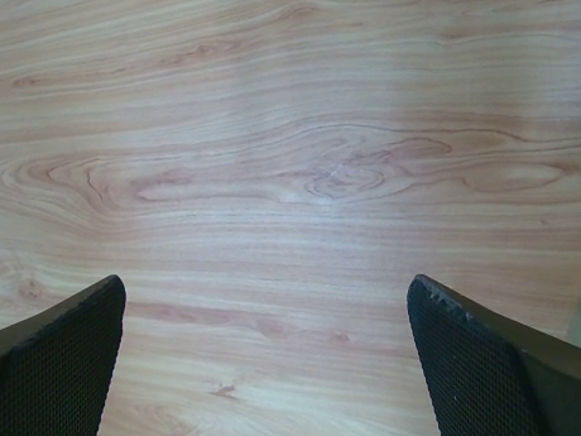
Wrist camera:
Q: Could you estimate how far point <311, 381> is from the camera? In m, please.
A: 0.327 m
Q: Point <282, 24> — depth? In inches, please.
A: 10.3 in
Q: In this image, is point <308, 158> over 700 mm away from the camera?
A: No
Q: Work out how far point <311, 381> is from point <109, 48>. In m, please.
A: 0.253 m
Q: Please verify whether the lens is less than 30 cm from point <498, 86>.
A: Yes
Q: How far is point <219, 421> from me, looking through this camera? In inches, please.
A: 14.7 in
